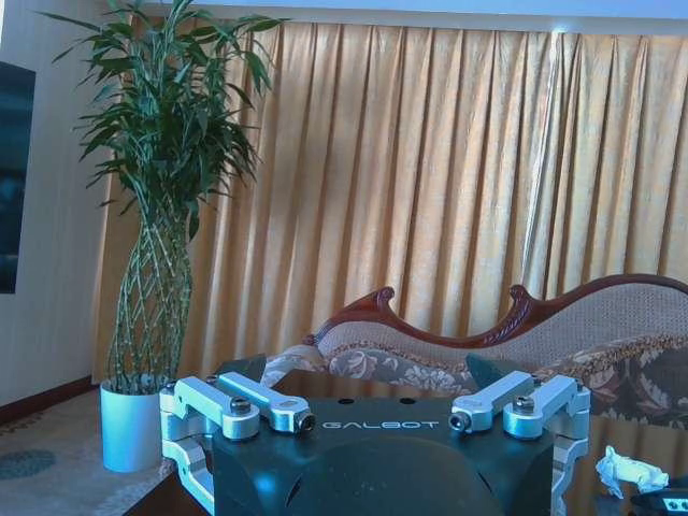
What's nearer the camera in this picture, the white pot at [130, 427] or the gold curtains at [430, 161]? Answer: The white pot
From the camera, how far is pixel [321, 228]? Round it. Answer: 248 cm
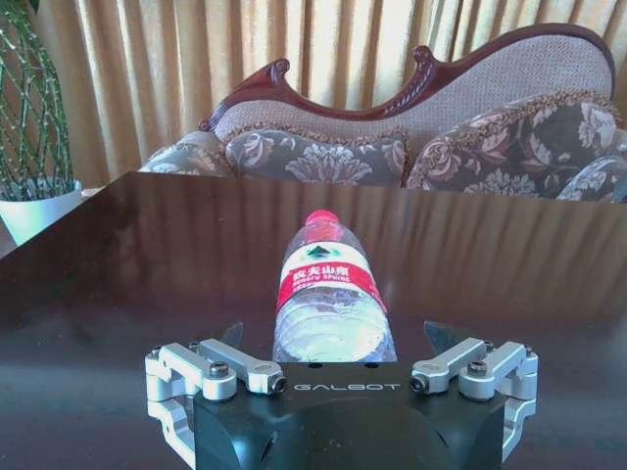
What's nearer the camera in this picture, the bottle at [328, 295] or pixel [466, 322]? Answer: The bottle at [328, 295]
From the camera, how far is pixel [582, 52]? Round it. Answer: 147 cm
